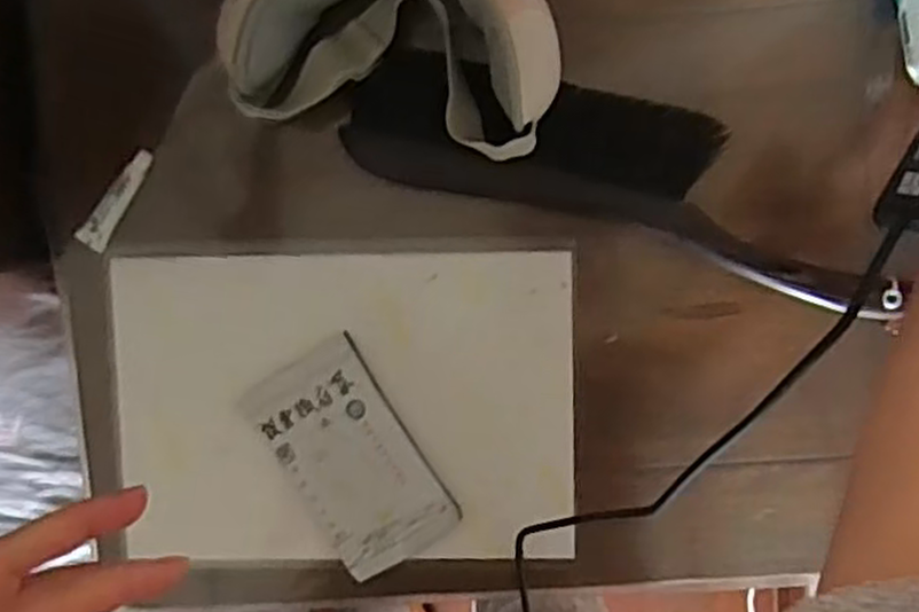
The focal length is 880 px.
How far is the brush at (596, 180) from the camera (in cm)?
53.9
